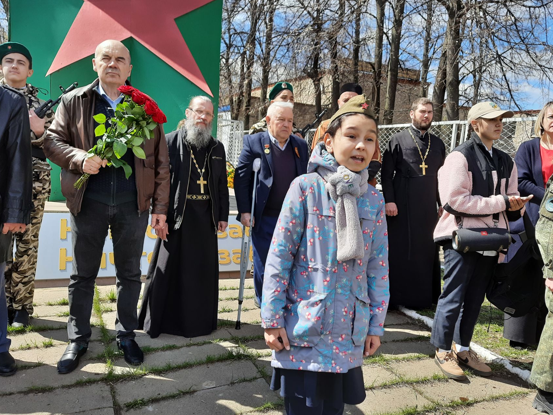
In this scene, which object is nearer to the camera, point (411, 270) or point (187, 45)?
point (411, 270)

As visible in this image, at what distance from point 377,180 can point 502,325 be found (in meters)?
2.63

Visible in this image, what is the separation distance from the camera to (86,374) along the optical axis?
2948mm

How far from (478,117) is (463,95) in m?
7.62

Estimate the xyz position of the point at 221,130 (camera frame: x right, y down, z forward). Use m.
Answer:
(-1.92, -2.70, 15.82)

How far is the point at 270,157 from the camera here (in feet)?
12.8

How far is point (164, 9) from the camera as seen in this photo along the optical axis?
6649 mm

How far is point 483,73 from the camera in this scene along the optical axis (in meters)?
8.60

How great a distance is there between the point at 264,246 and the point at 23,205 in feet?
6.05

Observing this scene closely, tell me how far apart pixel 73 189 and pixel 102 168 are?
232 mm

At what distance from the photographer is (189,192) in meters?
3.69

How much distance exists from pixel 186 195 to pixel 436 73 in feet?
26.3

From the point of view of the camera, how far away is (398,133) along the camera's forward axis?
4749mm

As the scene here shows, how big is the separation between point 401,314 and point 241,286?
1722mm

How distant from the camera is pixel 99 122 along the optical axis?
2.81m

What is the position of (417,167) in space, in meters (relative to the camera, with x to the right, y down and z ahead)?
(1.44, -0.41, 4.57)

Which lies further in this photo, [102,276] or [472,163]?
[102,276]

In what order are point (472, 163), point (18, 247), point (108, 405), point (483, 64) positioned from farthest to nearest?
1. point (483, 64)
2. point (18, 247)
3. point (472, 163)
4. point (108, 405)

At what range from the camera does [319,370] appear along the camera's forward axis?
1.88m

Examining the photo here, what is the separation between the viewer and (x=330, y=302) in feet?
6.23

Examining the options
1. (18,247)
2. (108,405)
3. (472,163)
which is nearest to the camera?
(108,405)

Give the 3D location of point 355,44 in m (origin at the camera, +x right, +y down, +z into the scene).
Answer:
(1.78, -3.65, 10.02)

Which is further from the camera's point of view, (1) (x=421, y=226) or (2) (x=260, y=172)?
(1) (x=421, y=226)
